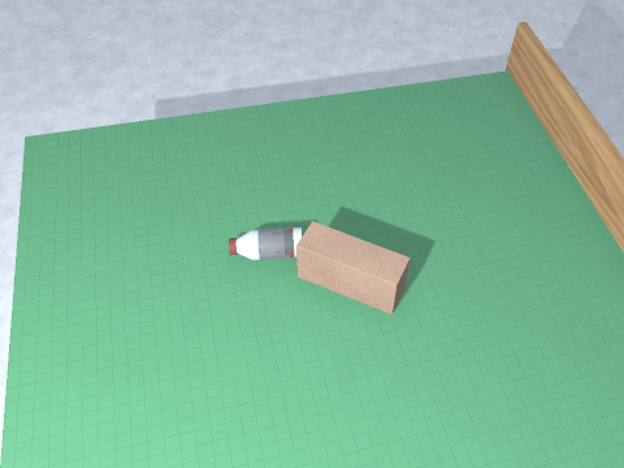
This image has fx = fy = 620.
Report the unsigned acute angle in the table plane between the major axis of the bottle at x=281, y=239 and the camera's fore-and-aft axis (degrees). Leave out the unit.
88

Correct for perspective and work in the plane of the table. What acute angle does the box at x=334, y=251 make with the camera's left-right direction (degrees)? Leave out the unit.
27

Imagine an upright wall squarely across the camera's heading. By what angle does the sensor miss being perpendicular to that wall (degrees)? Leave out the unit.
38

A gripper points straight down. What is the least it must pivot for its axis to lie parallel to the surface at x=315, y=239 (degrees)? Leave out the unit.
90

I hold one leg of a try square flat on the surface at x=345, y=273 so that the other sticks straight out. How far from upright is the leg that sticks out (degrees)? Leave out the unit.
89

